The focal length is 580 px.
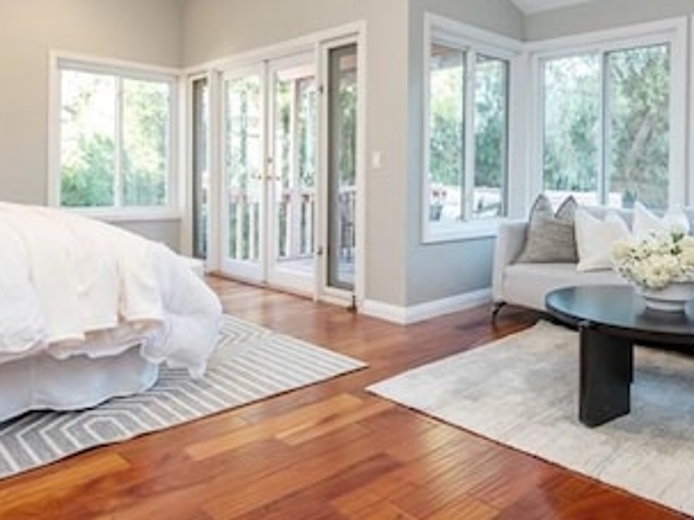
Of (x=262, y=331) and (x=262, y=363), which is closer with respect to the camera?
(x=262, y=363)

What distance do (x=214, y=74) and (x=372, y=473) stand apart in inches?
181

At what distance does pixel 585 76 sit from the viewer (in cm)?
453

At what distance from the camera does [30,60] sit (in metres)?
5.13

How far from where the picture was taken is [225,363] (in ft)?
10.7

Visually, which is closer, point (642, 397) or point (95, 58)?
point (642, 397)

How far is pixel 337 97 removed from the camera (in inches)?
177

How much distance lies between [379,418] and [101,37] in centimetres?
475

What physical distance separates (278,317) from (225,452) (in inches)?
78.2

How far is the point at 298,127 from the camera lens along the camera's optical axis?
16.7ft

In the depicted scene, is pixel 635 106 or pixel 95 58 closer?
pixel 635 106

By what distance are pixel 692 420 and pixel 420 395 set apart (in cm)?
114

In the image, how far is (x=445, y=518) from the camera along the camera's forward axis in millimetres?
1841

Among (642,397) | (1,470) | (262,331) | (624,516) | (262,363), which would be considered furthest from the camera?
(262,331)

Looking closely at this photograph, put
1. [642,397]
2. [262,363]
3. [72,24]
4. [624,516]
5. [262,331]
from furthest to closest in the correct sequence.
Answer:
[72,24], [262,331], [262,363], [642,397], [624,516]

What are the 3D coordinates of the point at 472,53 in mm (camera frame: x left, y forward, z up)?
(-1022, 4409, 1671)

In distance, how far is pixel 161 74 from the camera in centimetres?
599

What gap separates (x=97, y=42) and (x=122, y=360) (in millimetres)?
3924

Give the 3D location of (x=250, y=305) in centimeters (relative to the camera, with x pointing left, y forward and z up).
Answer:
(71, 464, -30)

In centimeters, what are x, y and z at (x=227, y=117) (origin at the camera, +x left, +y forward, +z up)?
(115, 571, 145)

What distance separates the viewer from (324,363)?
325 cm

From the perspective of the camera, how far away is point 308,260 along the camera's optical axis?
18.0 ft

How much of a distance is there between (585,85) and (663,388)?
2.75 meters
